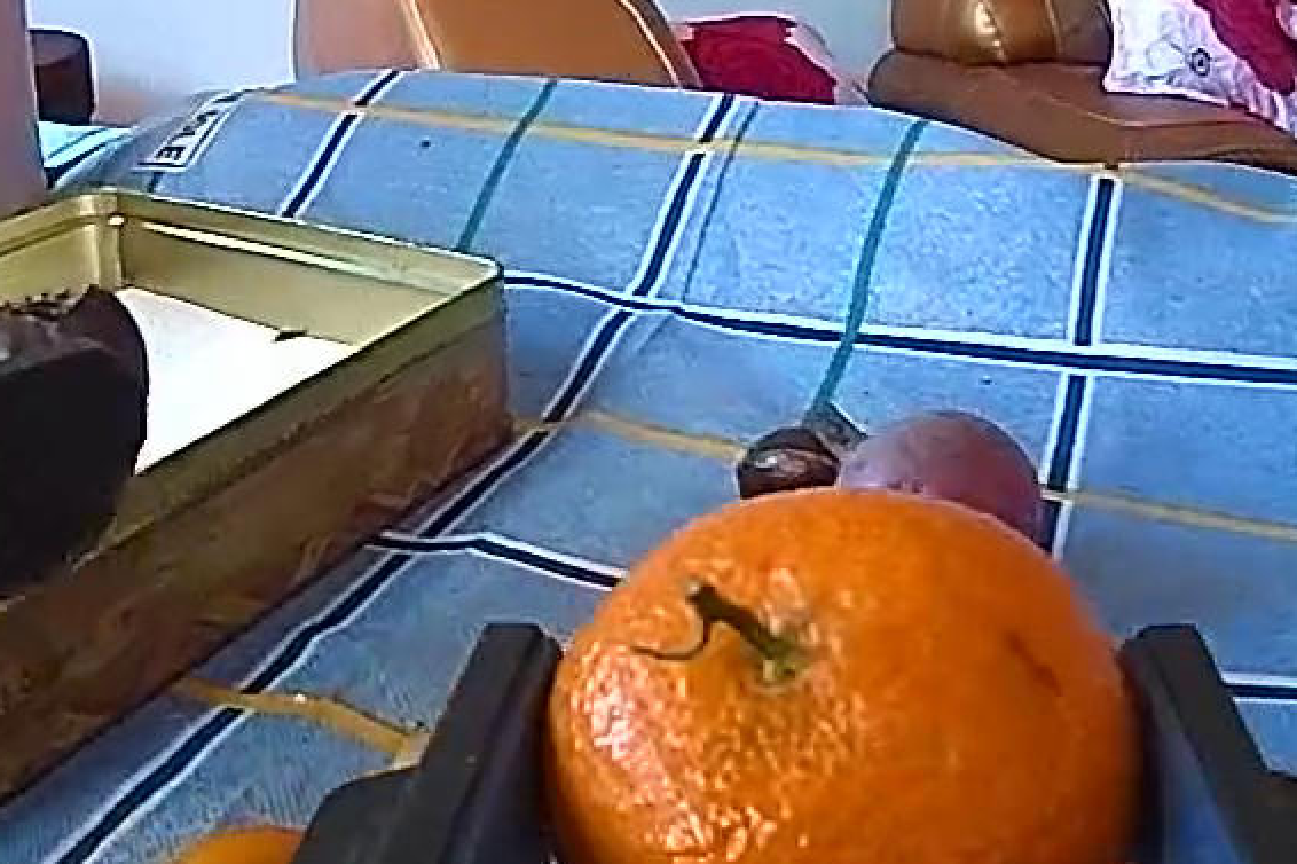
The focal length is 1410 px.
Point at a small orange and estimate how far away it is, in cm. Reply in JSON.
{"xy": [844, 748], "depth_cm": 9.2}
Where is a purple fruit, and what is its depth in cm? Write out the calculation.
Location: (959, 459)
Opposite edges: (866, 436), (1041, 490)
Apparent span = sqrt((1041 - 866)^2 + (490 - 436)^2) = 183 px
Actual span: about 4.2 cm
Distance from the camera = focal length * actual span / apparent span = 1410 * 4.2 / 183 = 32.4 cm
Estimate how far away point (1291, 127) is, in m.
2.440
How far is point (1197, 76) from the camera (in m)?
2.451
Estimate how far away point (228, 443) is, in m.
0.296
